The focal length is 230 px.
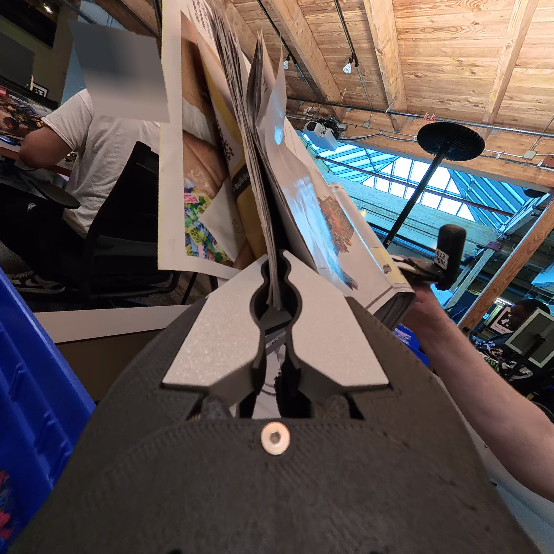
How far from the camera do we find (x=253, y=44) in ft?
13.210

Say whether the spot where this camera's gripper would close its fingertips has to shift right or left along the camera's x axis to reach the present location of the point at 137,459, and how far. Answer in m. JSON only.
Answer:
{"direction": "left", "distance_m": 0.028}

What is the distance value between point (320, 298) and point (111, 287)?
47.98 inches

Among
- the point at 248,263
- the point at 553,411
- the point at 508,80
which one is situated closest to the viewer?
the point at 248,263

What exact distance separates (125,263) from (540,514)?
1.373m

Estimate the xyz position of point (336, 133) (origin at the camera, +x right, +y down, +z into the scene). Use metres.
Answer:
(1.172, -2.809, 4.548)

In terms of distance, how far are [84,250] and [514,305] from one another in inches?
103.43

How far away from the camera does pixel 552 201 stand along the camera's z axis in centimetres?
315.0

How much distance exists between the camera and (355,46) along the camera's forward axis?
3.239m

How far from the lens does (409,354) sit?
0.071 metres

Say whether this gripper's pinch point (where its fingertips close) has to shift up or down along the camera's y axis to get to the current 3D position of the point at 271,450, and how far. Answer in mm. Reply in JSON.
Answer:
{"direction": "down", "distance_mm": 54}

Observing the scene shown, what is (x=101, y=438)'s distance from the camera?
0.053m

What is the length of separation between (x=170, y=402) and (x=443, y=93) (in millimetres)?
4795

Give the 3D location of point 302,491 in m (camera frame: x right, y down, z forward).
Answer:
(0.005, 0.039, 0.042)

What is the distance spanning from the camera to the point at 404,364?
6.8 cm

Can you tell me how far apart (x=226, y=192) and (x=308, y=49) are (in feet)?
15.505

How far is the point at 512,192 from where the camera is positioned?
464.9 cm

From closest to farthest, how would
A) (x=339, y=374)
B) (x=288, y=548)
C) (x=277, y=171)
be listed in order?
(x=288, y=548) < (x=339, y=374) < (x=277, y=171)

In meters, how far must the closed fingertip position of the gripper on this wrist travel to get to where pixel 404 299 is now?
0.177

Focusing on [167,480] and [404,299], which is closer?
[167,480]

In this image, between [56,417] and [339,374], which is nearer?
[339,374]

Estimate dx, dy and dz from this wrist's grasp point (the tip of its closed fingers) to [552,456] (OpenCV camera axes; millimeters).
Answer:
(417, 287, 200)

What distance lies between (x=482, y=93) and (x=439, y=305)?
13.856 feet

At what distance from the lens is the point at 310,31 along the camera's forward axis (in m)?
3.328

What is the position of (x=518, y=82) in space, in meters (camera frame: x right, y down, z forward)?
(2.743, -2.213, 2.638)

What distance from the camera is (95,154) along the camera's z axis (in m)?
0.918
